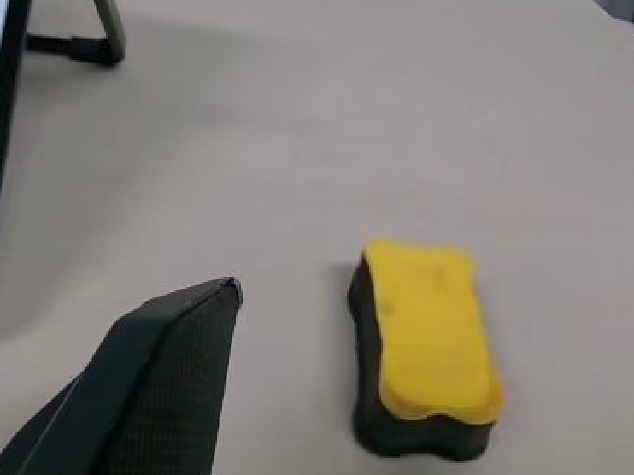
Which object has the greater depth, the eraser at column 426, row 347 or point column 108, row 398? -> The farther one is the eraser at column 426, row 347.
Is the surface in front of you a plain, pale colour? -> Yes, it's plain and pale.
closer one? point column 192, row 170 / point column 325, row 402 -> Point column 325, row 402 is closer.
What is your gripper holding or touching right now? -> My gripper doesn't appear to be holding or touching anything.
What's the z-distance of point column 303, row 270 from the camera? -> Maybe 0.234 m.
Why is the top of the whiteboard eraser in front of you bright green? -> The top of the eraser isn't green; it's yellow, with a black part underneath.
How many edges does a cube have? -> Twelve edges
